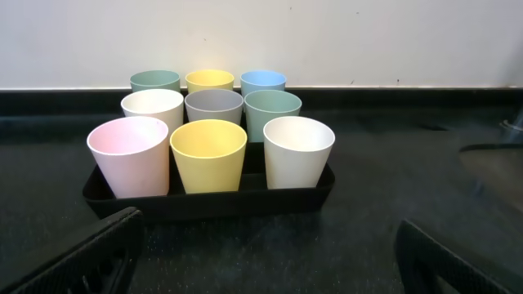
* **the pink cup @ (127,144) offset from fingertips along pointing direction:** 7.0 inches
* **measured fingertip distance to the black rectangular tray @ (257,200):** 7.1 inches
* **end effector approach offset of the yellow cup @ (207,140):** 7.9 inches
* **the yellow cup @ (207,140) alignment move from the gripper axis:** left: 2.7 inches, down: 2.1 inches
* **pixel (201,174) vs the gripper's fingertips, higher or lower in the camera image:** higher
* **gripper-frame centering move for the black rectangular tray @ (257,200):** left: 0.3 inches, down: 3.9 inches
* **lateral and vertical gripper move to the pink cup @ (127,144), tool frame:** left: 5.9 inches, down: 2.0 inches
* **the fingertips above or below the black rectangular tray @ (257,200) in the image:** below
